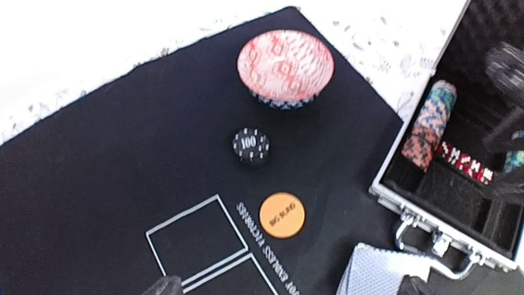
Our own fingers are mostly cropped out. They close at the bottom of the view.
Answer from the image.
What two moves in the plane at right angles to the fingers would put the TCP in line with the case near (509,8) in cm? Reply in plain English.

25.0 cm to the right and 9.5 cm up in the gripper's frame.

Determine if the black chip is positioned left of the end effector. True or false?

true

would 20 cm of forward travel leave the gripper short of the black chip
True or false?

true

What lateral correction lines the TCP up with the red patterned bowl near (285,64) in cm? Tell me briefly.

Something like 0.8 cm to the left.

